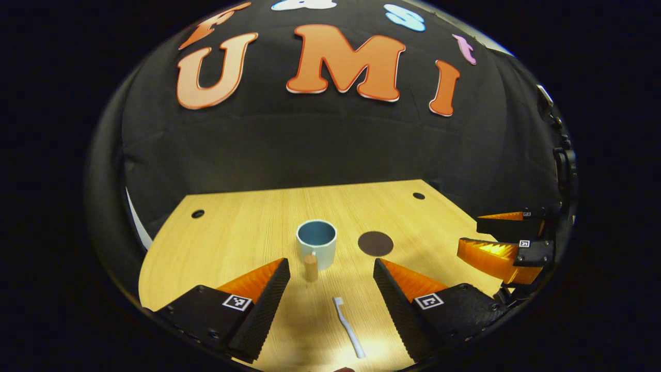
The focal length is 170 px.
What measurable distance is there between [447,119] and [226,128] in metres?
0.917

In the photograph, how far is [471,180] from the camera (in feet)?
1.903

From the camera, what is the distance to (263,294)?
7.6 centimetres

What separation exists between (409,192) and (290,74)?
64.2 centimetres

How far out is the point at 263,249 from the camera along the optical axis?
1.010 ft

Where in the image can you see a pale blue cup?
(316,242)

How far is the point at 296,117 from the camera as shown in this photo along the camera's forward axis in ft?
1.662

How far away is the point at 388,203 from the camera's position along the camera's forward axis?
50.9 cm

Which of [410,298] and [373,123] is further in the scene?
[373,123]

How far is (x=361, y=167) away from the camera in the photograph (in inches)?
26.81

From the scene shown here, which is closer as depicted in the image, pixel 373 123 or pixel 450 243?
pixel 450 243

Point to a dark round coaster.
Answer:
(375, 243)

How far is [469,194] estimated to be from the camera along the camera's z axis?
0.589 metres

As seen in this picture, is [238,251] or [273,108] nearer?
[238,251]

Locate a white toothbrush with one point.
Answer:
(348, 327)

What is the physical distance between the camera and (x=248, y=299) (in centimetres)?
6.4

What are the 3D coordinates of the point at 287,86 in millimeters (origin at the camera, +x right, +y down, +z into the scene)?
(-135, -375, 422)

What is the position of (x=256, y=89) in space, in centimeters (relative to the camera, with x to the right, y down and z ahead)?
(-23.8, -36.9, 41.1)

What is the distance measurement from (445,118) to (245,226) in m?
0.894

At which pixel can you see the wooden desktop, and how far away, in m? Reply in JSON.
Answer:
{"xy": [243, 227], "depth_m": 0.360}

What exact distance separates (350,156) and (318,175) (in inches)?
6.13
